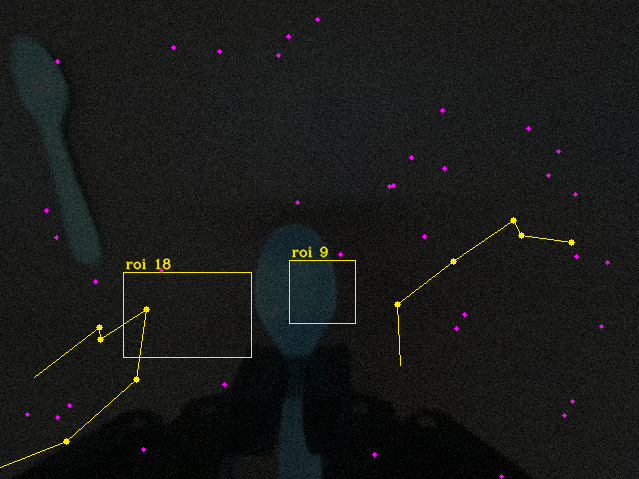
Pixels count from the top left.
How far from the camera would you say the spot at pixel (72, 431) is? approximately 33.2 cm
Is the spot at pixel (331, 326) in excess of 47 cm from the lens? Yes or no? no
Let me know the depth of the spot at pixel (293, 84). approximately 27.1 cm
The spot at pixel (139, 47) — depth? approximately 26.6 cm
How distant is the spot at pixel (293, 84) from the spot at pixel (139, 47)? approximately 10.9 cm
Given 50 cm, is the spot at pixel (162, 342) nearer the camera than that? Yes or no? yes
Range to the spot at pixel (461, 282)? approximately 30.2 cm
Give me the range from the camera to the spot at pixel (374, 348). approximately 31.4 cm
